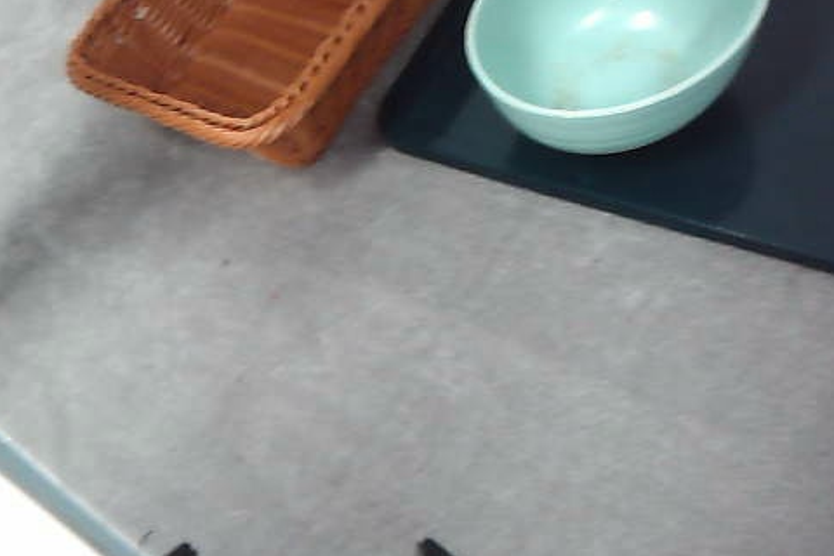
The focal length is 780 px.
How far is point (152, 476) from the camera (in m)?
0.400
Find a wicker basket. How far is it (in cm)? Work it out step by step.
Position in the image: (256, 59)
Edges: (68, 65), (379, 65)
Apparent span = 379 - 68 = 311 px
True span: about 18.6 cm
Distance from the camera = focal length * true span / apparent span = 780 * 18.6 / 311 = 46.6 cm
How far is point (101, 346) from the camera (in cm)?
45.2
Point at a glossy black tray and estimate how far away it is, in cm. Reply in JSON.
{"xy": [749, 178], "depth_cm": 33.6}
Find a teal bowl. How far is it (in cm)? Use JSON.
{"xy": [598, 59], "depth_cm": 38.9}
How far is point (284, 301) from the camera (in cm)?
41.2
